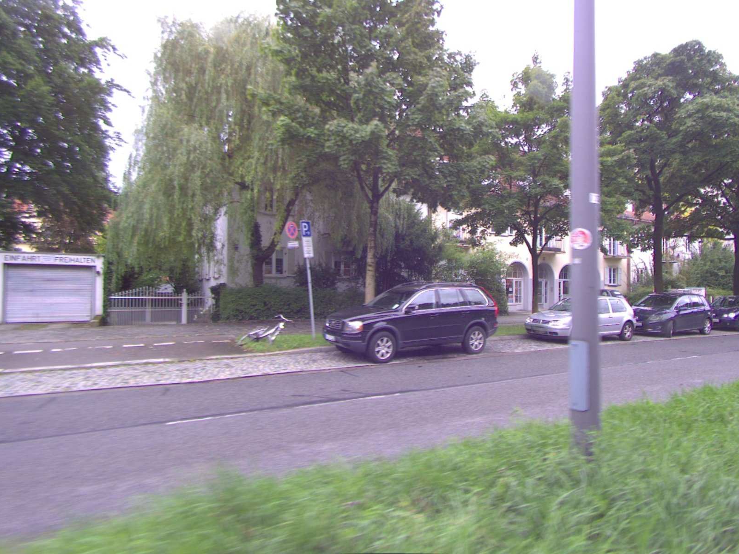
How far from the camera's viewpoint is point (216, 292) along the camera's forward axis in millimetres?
21834

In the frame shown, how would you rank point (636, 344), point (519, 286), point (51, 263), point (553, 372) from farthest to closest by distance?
1. point (519, 286)
2. point (51, 263)
3. point (636, 344)
4. point (553, 372)

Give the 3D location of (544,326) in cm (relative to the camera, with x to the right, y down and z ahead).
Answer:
(541, 145, 1373)

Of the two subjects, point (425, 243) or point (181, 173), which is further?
point (425, 243)

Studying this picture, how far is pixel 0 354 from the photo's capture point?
10.1 m

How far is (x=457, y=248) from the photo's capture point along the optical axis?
75.6 feet

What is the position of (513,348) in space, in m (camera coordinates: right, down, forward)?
(3.76, 1.80, 11.63)

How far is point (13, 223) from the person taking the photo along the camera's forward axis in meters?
21.7

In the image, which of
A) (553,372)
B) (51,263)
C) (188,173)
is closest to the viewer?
(553,372)

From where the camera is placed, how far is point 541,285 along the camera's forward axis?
32629mm

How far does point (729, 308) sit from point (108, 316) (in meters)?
26.6

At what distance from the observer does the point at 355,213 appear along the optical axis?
60.2 feet

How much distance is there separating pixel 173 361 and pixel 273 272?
44.0 ft

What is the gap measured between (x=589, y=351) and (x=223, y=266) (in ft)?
69.1

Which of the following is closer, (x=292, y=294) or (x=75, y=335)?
(x=75, y=335)

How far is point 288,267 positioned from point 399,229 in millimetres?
6299

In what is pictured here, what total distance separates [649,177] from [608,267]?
55.0ft

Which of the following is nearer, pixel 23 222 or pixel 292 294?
pixel 292 294

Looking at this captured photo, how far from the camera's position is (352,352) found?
11086 millimetres

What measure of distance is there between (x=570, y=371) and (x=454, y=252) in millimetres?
16339

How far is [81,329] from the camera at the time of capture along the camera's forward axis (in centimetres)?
1412

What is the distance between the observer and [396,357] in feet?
34.2

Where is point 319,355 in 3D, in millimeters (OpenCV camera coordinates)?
(-1141, 1736, 10532)
